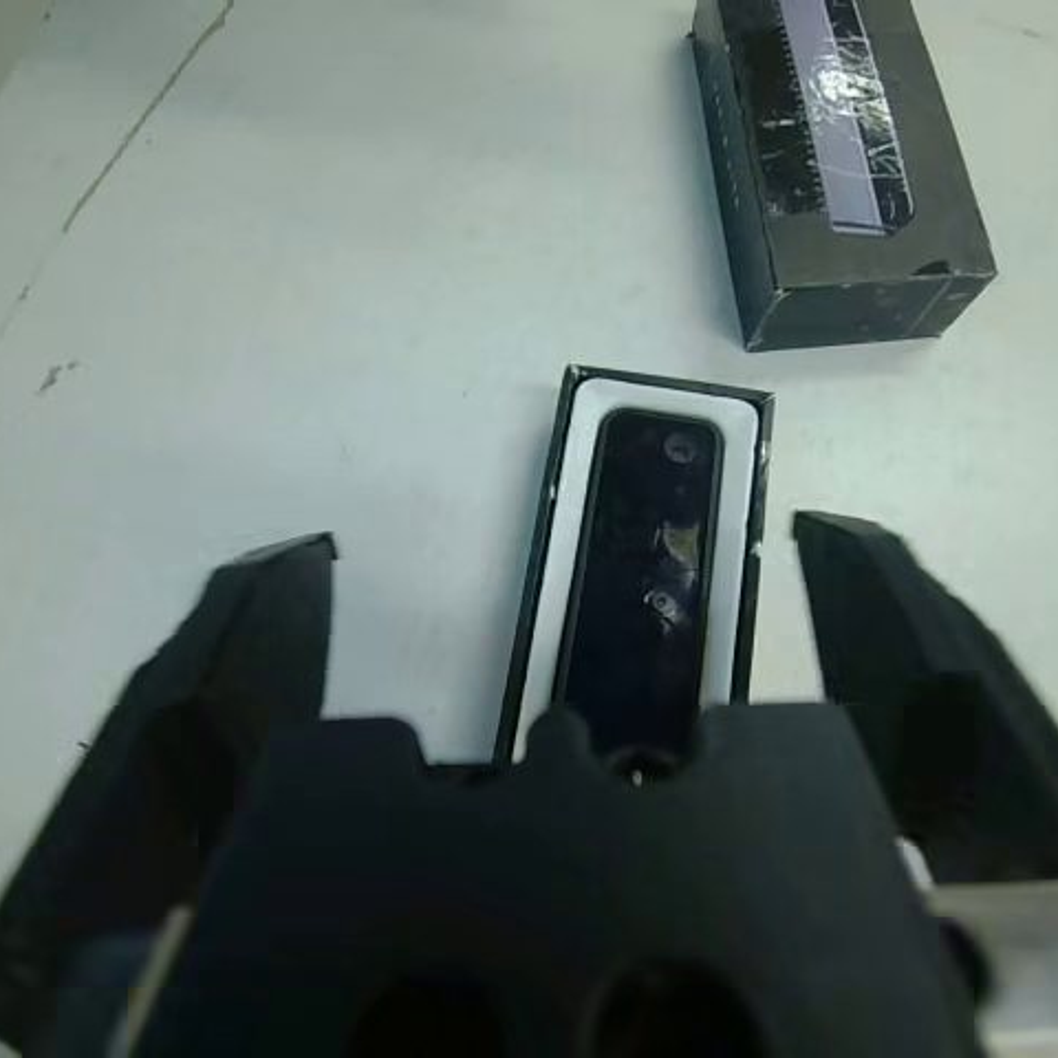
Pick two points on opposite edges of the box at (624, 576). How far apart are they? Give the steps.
Actual span ≈ 4.8 cm
Edge pixels: (531, 564), (753, 593)
Span in the image = √((753 - 531)² + (593 - 564)²) = 224 px
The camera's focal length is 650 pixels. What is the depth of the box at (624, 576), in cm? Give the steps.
Distance from the camera = focal length · actual span / span in the image = 650 · 4.8 / 224 = 13.9 cm
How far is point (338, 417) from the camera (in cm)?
16.9
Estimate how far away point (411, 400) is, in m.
0.17
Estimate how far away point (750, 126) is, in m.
0.16
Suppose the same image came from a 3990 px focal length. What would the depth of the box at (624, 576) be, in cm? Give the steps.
Distance from the camera = focal length · actual span / span in the image = 3990 · 4.8 / 224 = 85.5 cm
